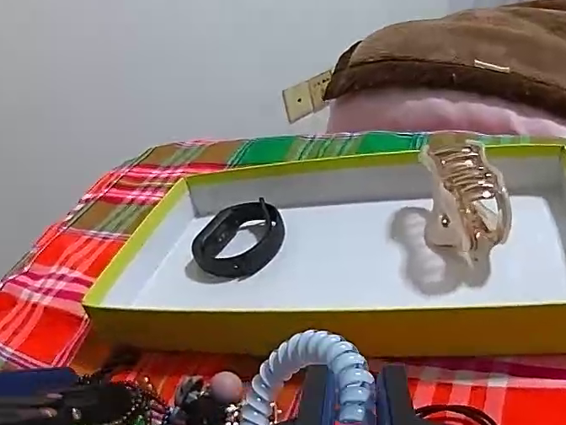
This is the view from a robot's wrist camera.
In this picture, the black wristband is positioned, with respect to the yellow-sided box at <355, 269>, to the left.
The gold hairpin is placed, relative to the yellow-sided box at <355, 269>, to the right in this shot.
